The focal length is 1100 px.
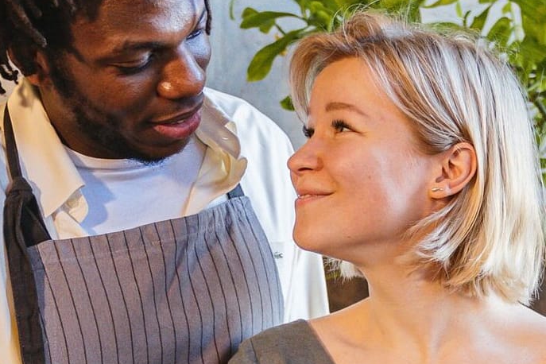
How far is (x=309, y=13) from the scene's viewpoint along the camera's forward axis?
1833 millimetres

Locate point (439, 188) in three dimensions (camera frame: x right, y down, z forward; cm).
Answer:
(19, 1, 128)

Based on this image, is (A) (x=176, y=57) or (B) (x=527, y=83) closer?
(A) (x=176, y=57)

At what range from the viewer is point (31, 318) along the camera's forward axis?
4.20ft

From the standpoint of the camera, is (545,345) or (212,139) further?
(212,139)

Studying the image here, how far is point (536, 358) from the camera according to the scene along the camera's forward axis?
1.24 m

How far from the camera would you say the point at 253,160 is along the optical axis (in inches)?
61.6

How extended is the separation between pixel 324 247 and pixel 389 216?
0.08m

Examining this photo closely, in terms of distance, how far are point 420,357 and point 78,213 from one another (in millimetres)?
457

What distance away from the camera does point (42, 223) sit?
1338mm

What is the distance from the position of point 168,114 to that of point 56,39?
6.5 inches

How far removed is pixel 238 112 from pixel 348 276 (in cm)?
29

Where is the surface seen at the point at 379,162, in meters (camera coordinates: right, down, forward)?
(0.12, -0.02, 1.27)

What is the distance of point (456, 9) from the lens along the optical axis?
1.78m

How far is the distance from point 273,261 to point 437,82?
359 mm

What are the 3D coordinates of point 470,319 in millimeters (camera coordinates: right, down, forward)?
(232, 161, 1302)

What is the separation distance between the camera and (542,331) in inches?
50.4

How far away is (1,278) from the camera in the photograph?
1.31m

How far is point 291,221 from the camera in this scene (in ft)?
5.21

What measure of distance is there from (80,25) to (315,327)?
47 cm
